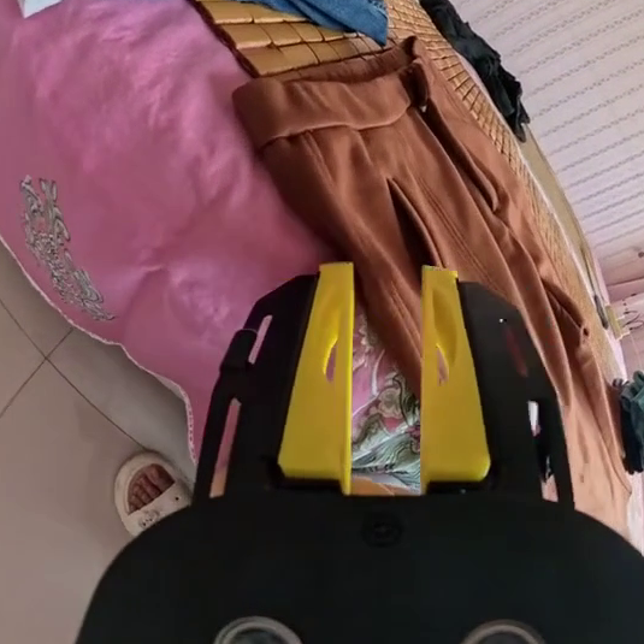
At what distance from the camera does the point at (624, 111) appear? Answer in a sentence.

The depth is 52.1 inches.

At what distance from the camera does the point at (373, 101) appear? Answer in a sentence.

The depth is 9.5 inches.

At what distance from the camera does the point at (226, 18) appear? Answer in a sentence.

The depth is 7.5 inches.

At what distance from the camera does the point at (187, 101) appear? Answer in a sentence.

The depth is 6.6 inches.

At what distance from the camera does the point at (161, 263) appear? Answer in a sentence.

The depth is 7.4 inches.

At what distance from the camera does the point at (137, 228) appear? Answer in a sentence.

The depth is 7.0 inches.

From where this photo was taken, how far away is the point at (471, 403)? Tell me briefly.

2.9 inches, roughly.

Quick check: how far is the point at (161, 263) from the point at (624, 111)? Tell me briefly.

Estimated: 105.5 inches.

